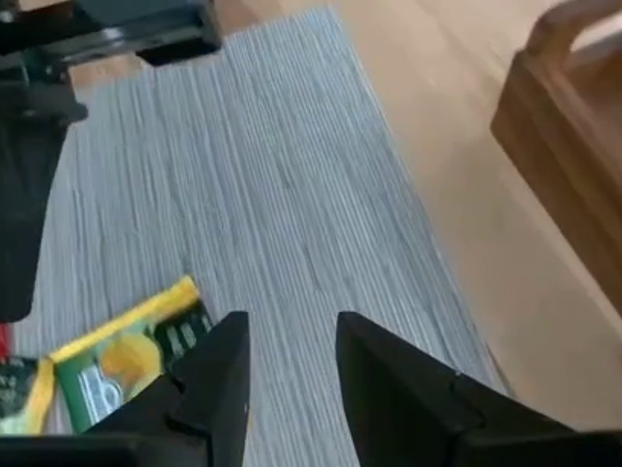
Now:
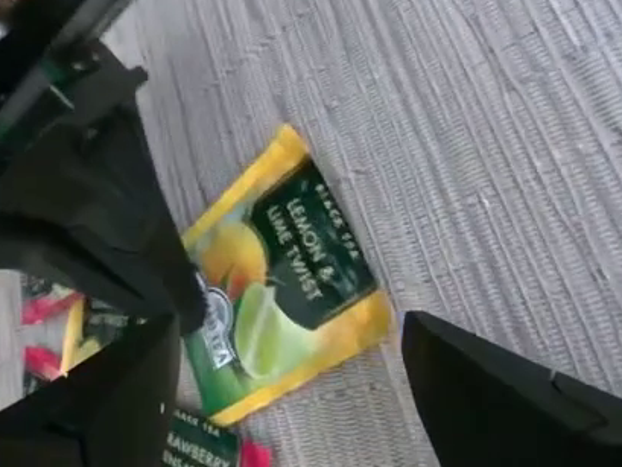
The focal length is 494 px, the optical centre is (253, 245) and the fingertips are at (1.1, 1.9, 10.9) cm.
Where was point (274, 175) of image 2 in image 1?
[173, 306]
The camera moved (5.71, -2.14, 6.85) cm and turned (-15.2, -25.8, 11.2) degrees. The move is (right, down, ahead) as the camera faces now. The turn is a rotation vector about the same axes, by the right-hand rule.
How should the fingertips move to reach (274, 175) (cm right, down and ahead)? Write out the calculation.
Same point in image 1: (173, 306)
Lens distortion: small
With the camera's turn undone = (173, 306) rotated by (15.2, 25.8, -11.2) degrees = (401, 165)
Disparity in x = 401 - 274 = 127 px
Pixels from centre = 401 - 253 = 148 px
Depth = (focal length * move right - pixels from centre * move ahead) / disparity = (494 * 5.71 - 148 * 6.85) / 127 = (2820.74 - 1013.8) / 127 = 1806.94 / 127 = 14.2 cm
Right of the camera = (x - centre x) * depth / focal length = (274 - 253) * 14.2 / 494 = 0.6 cm
Down from the camera = (y - centre y) * depth / focal length = (175 - 245) * 14.2 / 494 = -2.0 cm
From the fingertips = (right, down, depth) - fingertips = (0.6, -2.0, 14.2) - (1.1, 1.9, 10.9) = (-0.5, -3.9, 3.3) cm
Is that point where the fingertips would close? no
